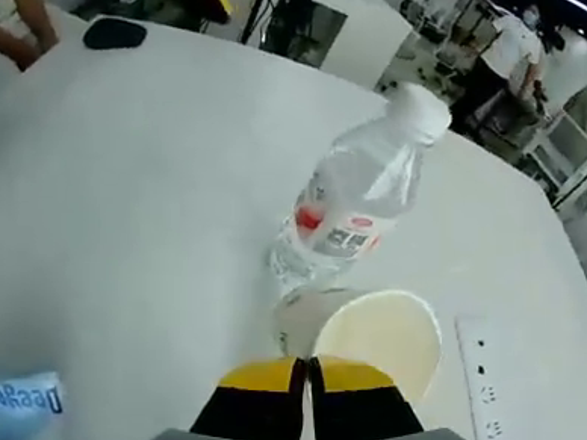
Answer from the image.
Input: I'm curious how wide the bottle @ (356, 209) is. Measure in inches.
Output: Something like 2.4in.
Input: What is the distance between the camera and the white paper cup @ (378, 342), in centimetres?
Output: Roughly 12.5cm from the viewpoint.
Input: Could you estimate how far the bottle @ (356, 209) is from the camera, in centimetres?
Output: About 18.2cm.
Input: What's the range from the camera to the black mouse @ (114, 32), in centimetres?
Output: Somewhere near 37.9cm.
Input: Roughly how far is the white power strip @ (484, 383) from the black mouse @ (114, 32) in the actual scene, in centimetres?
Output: I'd say 69.5cm.
